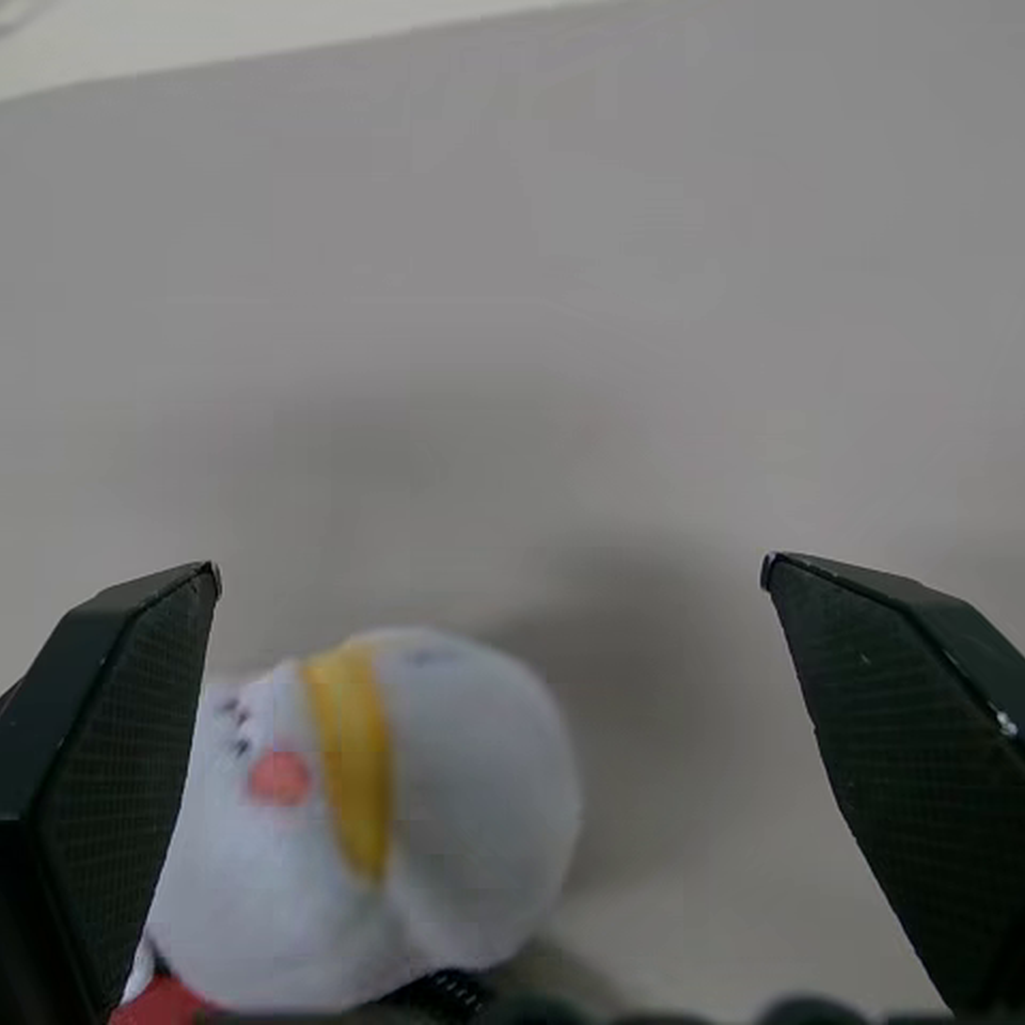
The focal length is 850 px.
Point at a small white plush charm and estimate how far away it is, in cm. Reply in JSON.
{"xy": [379, 821], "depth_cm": 12.3}
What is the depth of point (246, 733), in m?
0.132
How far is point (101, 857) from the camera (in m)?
0.069
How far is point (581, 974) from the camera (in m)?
0.123
